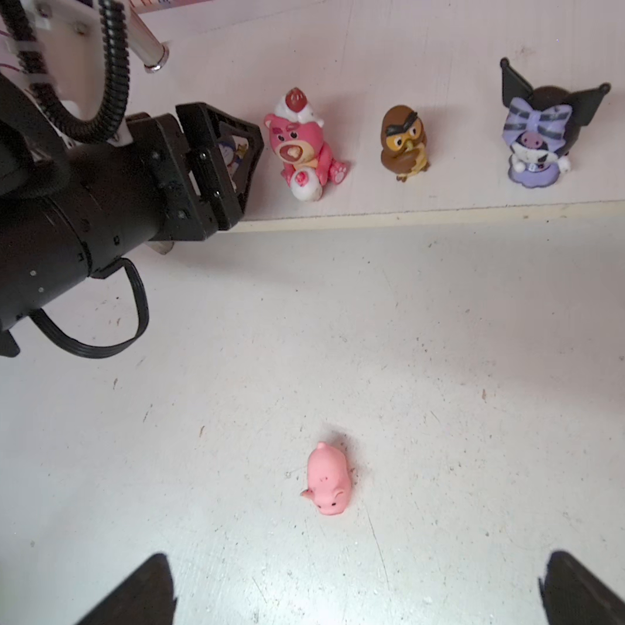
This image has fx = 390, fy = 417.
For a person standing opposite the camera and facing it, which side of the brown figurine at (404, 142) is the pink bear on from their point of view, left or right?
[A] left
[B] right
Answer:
[B] right
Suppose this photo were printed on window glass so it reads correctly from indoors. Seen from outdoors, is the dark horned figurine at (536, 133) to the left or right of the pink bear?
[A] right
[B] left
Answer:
[B] left
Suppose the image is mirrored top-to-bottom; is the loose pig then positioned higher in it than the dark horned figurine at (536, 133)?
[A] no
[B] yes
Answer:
[B] yes
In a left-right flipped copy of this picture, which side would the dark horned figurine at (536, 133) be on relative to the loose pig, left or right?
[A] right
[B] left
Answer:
[B] left
